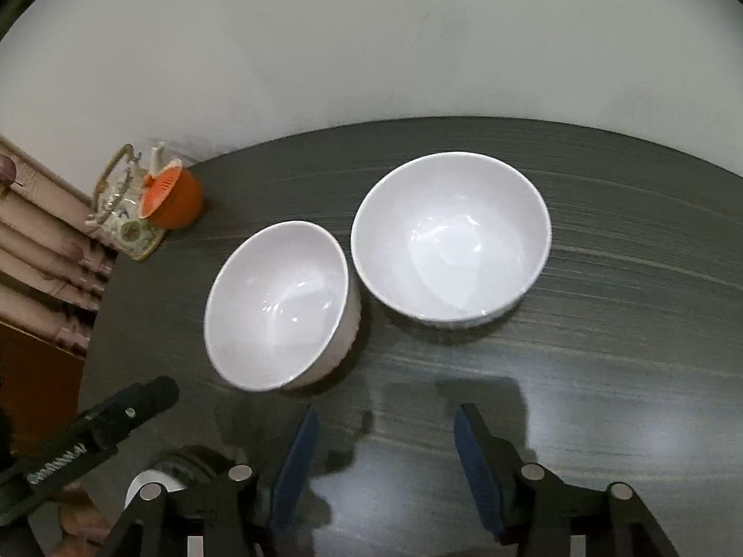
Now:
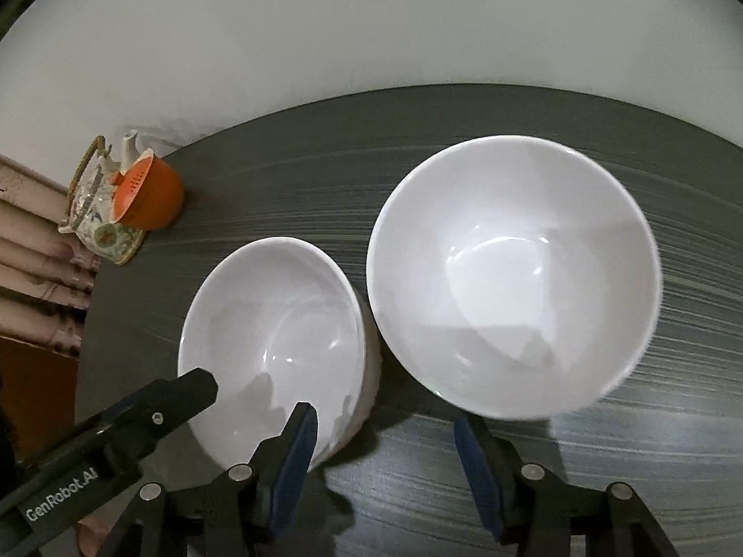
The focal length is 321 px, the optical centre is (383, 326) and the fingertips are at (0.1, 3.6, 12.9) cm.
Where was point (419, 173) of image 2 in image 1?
[390, 177]
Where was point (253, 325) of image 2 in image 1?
[263, 299]
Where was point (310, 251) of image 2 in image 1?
[317, 232]
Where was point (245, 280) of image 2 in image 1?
[261, 258]
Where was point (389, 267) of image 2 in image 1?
[367, 245]
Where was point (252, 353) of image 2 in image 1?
[260, 323]
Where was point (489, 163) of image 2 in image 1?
[439, 170]
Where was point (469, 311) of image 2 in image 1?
[425, 277]
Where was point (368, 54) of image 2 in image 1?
[365, 92]
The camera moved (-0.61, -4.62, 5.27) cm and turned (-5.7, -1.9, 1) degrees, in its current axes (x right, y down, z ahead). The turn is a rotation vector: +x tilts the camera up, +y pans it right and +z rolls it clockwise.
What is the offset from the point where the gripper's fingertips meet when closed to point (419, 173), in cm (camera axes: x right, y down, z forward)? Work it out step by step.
In image 1: (390, 177)
Lens distortion: too large to triangulate
Depth ≈ 11.9 cm
Right of the camera ≈ 1.4 cm
Down from the camera ≈ -6.2 cm
Offset = (right, down, depth) - fingertips = (1.4, -6.2, 11.9) - (0.1, 3.6, 12.9) = (1.3, -9.8, -1.0) cm
Would closing now pinch that exact spot? no
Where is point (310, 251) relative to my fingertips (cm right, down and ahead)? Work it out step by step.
In image 1: (317, 232)
Lens distortion: too large to triangulate
Depth ≈ 12.9 cm
Right of the camera = (x - centre x) · depth / focal length = (310 - 383) · 12.9 / 321 = -2.9 cm
Down from the camera = (y - centre y) · depth / focal length = (251 - 326) · 12.9 / 321 = -3.0 cm
Offset = (right, down, depth) - fingertips = (-2.9, -3.0, 12.9) - (0.1, 3.6, 12.9) = (-3.0, -6.6, 0.0) cm
Would closing now pinch that exact spot? no
